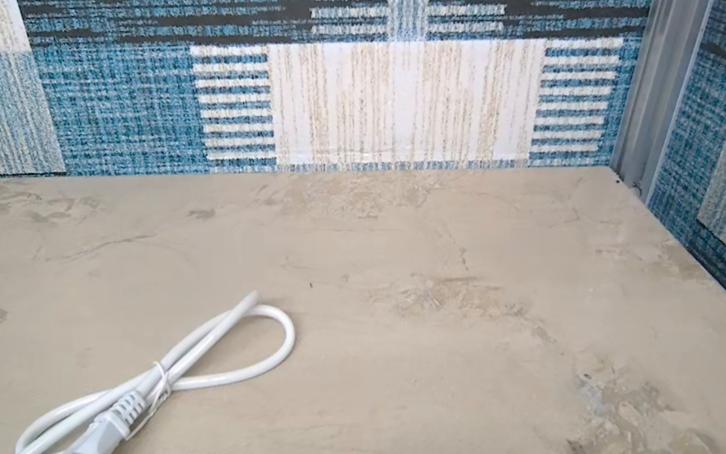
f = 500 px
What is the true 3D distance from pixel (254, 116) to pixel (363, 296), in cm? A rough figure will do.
Best guess: 23 cm.

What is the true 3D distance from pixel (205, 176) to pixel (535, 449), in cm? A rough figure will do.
Best guess: 35 cm.

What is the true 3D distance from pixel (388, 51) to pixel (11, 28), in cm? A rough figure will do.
Best guess: 33 cm.

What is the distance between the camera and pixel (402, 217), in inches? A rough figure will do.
Depth: 16 in.

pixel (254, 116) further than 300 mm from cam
yes

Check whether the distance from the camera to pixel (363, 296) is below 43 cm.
yes

